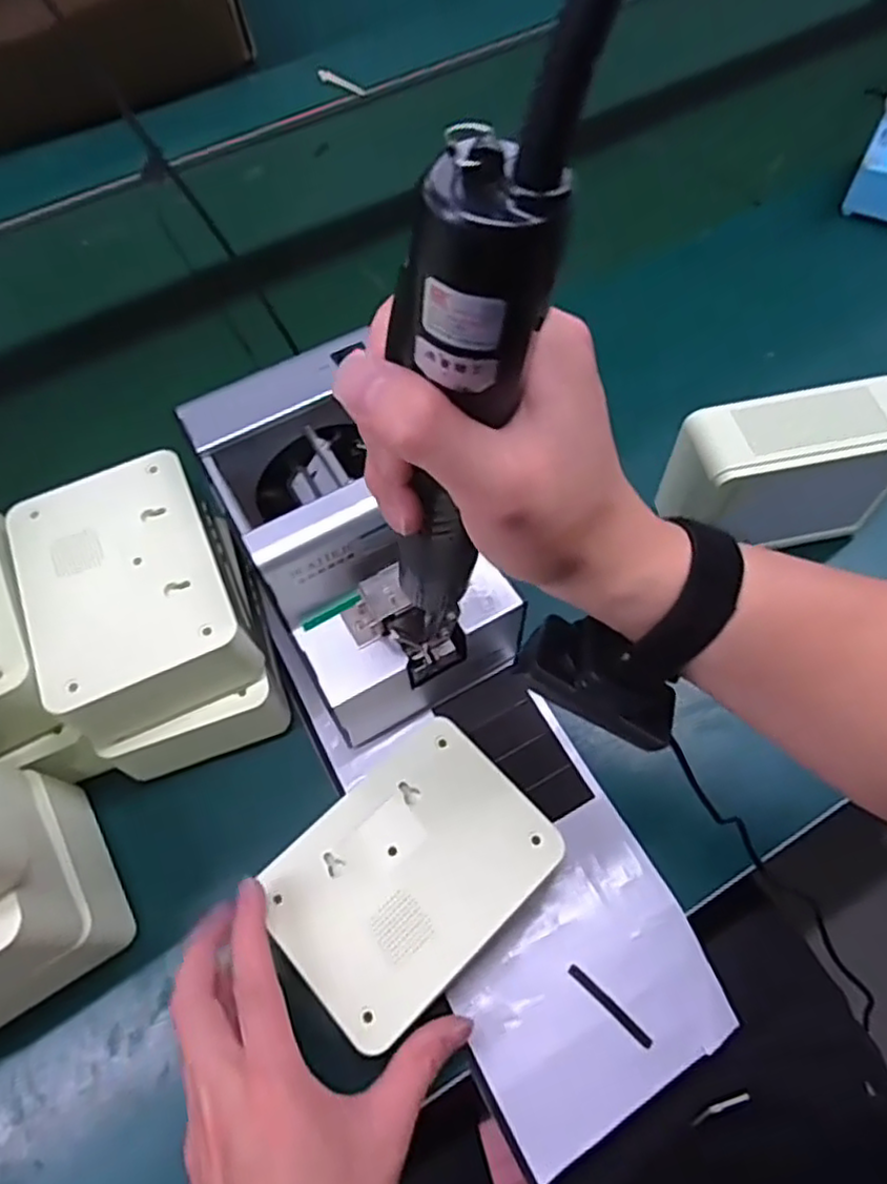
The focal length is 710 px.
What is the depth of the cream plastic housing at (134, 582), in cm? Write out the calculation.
Edge pixels: (69, 484), (170, 720)
Physical size across the line of sight ≈ 14.7 cm
Size in pixels = √((170 - 69)² + (720 - 484)²) = 257 px
Depth = focal length × physical size / size in pixels = 710 × 14.7 / 257 = 40.6 cm
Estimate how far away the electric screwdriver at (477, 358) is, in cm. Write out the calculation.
Edge pixels: (516, 147), (404, 592)
Physical size across the line of sight ≈ 17.7 cm
Size in pixels = √((516 - 404)² + (592 - 147)²) = 459 px
Depth = focal length × physical size / size in pixels = 710 × 17.7 / 459 = 27.4 cm
